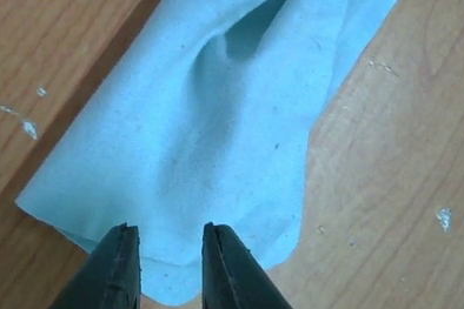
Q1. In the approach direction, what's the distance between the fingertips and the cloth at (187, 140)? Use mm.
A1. 37

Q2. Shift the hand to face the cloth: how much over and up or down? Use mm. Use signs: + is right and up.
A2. (+5, +5)

